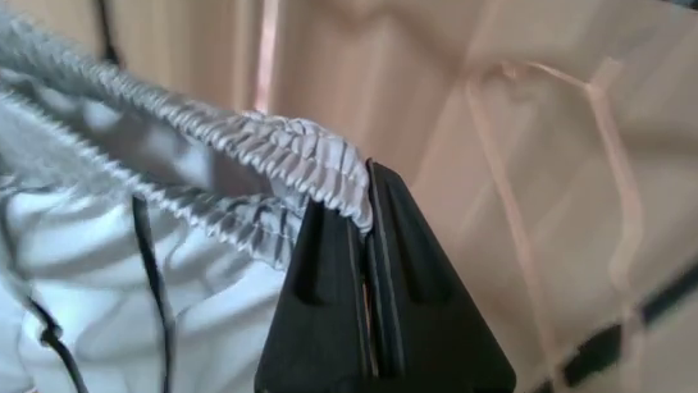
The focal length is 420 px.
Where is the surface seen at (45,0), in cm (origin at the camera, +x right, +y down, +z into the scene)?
(-53.0, -34.2, 68.2)

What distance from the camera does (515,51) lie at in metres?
0.460

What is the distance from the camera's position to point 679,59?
0.409 meters

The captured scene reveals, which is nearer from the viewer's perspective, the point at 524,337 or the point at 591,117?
the point at 591,117

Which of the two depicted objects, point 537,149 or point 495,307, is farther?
point 495,307

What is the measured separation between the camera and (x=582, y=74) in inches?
18.15

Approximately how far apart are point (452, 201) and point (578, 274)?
0.199 m

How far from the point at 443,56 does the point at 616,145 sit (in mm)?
222

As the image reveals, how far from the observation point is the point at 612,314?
2.010 feet

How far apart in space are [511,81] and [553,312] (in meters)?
0.378

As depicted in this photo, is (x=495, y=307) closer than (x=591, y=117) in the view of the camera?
No

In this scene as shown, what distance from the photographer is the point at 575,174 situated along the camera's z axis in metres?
0.525

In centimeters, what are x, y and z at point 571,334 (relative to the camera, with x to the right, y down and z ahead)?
(35.0, 21.8, 66.7)

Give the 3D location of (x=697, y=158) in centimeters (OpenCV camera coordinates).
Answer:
(36.8, -4.1, 45.1)

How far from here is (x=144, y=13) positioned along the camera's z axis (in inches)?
25.09

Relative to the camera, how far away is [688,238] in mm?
505

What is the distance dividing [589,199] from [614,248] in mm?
81

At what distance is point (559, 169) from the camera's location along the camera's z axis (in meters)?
0.529

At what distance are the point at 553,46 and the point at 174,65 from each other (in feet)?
1.836

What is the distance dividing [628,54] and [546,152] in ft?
0.451

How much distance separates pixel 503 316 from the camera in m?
0.724
